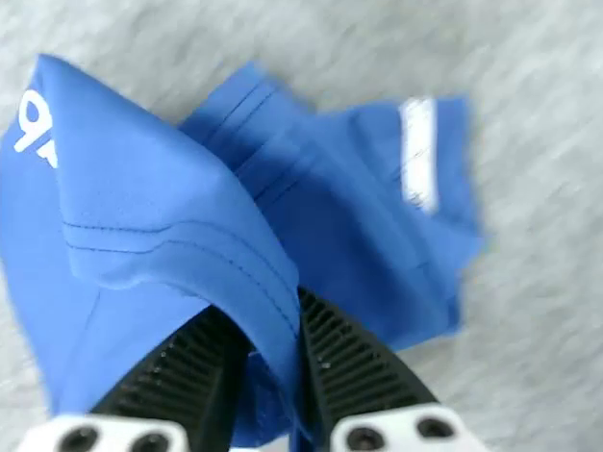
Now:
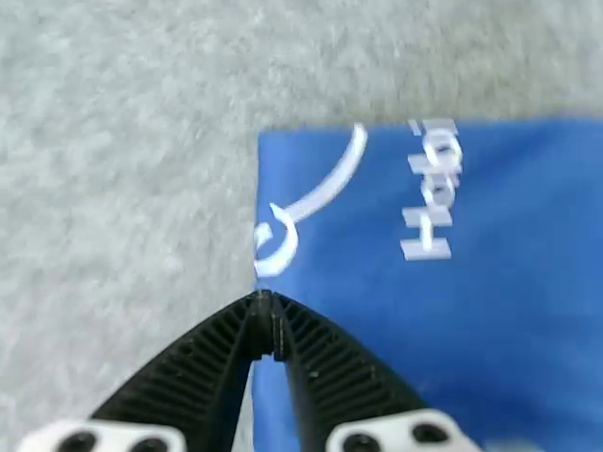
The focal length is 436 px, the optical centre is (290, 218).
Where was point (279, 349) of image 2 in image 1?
on the gripper
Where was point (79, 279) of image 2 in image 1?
out of view
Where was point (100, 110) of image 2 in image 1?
out of view
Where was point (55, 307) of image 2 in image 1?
out of view
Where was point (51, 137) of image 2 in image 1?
out of view
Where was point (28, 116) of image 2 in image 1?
out of view
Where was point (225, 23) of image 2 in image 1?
out of view
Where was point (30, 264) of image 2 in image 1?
out of view
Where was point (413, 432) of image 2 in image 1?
on the gripper
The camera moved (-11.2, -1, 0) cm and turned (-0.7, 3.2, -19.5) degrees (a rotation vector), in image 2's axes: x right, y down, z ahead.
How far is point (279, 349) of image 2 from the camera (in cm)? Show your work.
In image 1: it moves with the camera, so can't triangulate
Depth by eye ≈ 11.4 cm
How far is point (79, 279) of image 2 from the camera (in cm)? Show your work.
In image 1: out of view, so can't triangulate
Depth by eye ≈ 18.4 cm
